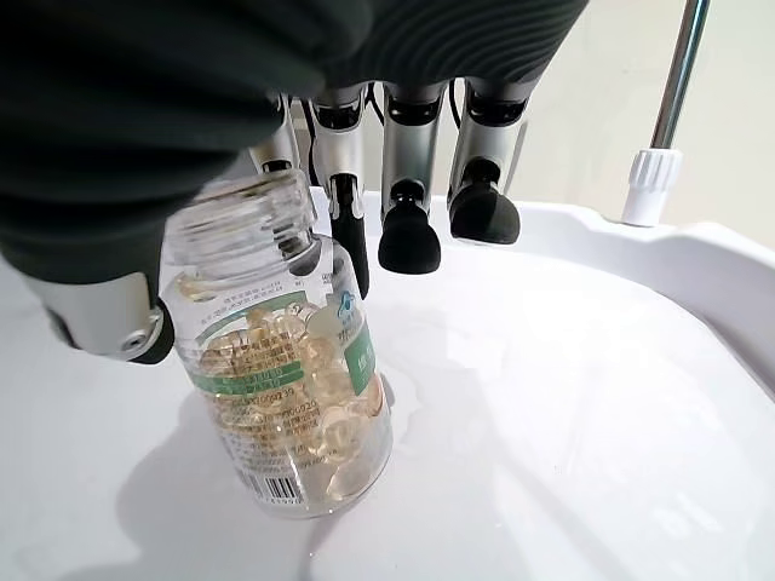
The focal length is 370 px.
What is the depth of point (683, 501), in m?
0.12
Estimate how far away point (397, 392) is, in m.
0.17
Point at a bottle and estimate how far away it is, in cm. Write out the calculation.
Pixel: (291, 386)
Opposite edges: (188, 376), (361, 294)
Span in the image = sqrt((361 - 188)**2 + (376 - 294)**2) = 191 px
True span ~ 4.4 cm
Distance from the camera = focal length * true span / span in the image = 370 * 4.4 / 191 = 8.5 cm
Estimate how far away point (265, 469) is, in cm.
9.0
